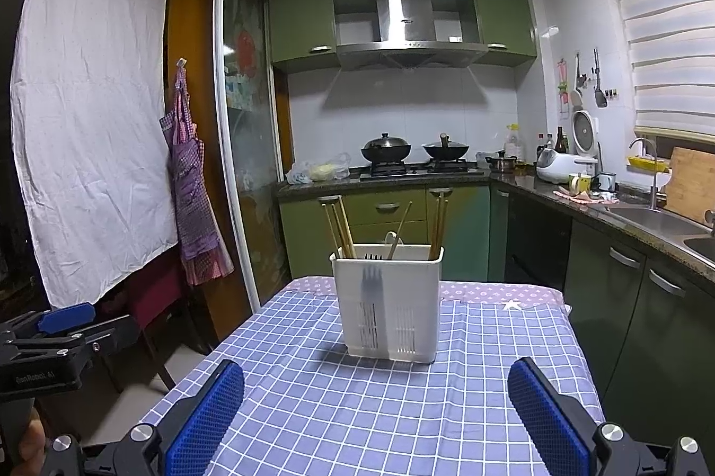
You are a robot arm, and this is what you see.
viewer distance to the white utensil holder seen at (388, 298) - 424 mm
the white utensil holder seen at (388, 298) physical width - 138 mm
